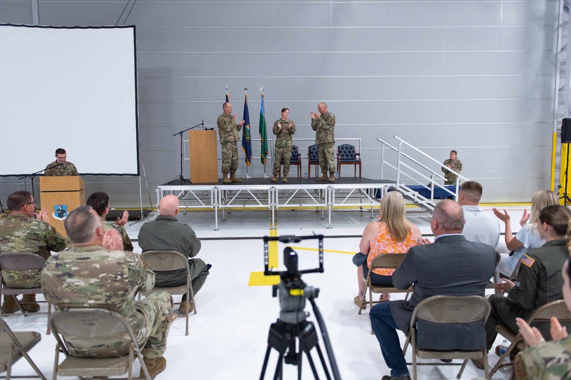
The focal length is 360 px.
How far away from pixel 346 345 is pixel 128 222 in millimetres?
6436

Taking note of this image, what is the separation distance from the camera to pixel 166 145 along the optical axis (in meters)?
9.58

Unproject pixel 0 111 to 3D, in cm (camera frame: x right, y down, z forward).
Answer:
(-601, -166, 754)

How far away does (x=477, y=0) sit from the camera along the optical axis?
30.9ft

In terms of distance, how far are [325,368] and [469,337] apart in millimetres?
954

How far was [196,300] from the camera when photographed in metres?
3.57

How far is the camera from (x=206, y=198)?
30.9 feet

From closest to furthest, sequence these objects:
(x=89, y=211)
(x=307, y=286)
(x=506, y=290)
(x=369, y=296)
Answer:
(x=307, y=286)
(x=89, y=211)
(x=506, y=290)
(x=369, y=296)

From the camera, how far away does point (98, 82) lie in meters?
7.62

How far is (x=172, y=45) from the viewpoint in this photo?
30.7 feet

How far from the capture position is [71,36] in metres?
7.58

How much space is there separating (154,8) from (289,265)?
391 inches

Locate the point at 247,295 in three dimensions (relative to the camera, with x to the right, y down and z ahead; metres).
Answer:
(-0.39, 1.09, 3.70)

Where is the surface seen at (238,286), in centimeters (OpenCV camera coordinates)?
(-52, 107, 394)

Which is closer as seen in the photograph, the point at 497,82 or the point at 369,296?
the point at 369,296

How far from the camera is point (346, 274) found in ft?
14.0

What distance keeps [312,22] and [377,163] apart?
411cm

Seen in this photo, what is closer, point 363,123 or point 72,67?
point 72,67

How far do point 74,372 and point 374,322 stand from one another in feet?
5.46

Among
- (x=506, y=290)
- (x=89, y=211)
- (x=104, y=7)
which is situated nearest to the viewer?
(x=89, y=211)

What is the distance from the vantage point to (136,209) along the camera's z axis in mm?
9148

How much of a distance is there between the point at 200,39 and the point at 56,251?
7.60 m

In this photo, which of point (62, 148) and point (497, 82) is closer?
point (62, 148)
